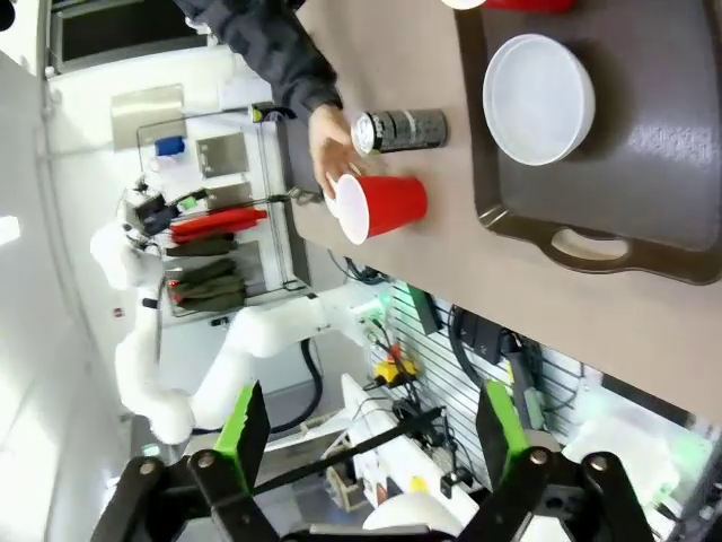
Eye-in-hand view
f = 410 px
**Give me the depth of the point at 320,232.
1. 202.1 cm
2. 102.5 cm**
2. 102.5 cm

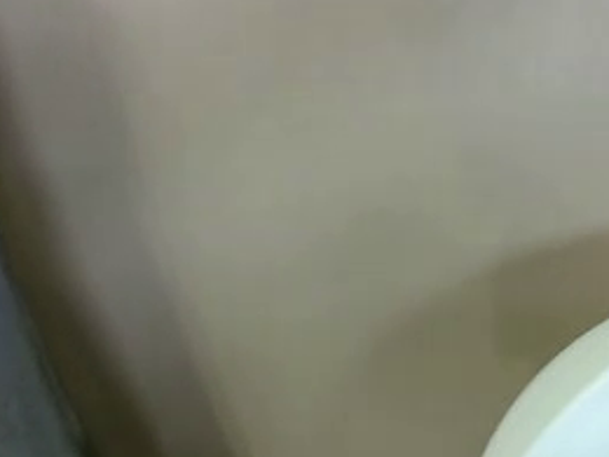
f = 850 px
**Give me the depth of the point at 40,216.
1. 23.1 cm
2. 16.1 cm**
2. 16.1 cm

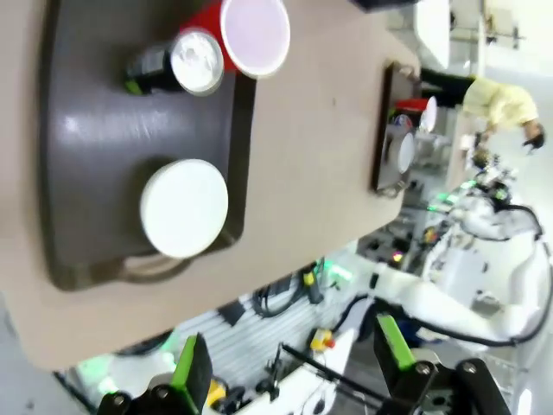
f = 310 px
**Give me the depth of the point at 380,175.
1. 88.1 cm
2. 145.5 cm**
1. 88.1 cm

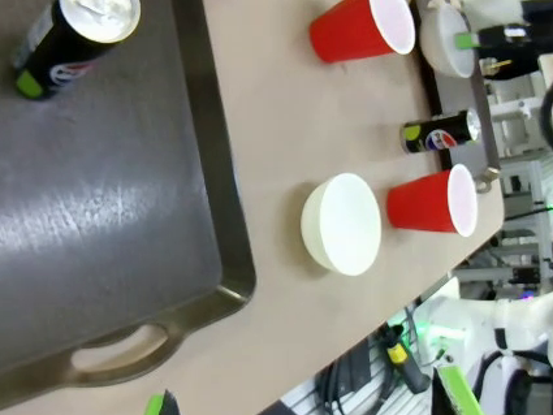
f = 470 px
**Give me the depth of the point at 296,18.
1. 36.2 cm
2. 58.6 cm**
2. 58.6 cm

